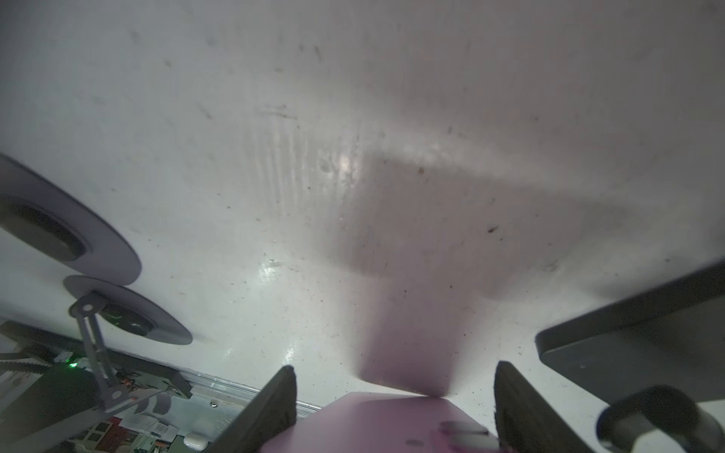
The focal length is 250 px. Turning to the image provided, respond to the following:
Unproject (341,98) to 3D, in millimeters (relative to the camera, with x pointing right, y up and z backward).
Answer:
(-13, 35, -68)

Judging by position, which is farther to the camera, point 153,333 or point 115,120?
point 153,333

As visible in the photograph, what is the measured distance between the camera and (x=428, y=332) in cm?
13.2

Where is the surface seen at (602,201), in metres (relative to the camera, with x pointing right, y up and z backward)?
(0.061, 0.010, -0.072)

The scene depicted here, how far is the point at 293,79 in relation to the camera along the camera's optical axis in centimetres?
6.7

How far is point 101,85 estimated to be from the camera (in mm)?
78

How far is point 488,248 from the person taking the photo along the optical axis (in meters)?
0.091

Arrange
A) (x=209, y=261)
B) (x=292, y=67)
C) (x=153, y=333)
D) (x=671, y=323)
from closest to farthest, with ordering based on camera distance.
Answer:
(x=292, y=67) → (x=671, y=323) → (x=209, y=261) → (x=153, y=333)

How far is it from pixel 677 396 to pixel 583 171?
69mm

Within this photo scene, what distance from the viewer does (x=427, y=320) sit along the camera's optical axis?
0.126 meters

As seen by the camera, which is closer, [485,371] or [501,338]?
[501,338]

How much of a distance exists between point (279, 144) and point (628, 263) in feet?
0.392

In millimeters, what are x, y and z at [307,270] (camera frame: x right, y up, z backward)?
(-38, -14, -118)

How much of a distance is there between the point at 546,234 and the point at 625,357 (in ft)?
0.213

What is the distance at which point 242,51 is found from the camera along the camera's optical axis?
0.064 metres

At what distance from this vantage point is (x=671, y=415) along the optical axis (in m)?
0.072

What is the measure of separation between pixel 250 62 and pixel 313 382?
22.1 centimetres

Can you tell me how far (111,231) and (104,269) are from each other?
0.048 meters

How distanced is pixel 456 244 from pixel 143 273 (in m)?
0.183

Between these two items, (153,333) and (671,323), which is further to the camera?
(153,333)

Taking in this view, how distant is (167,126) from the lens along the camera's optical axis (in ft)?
0.271

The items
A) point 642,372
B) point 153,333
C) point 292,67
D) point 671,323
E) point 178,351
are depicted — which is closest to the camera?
point 292,67

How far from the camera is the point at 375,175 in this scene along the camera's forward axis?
8.0 centimetres
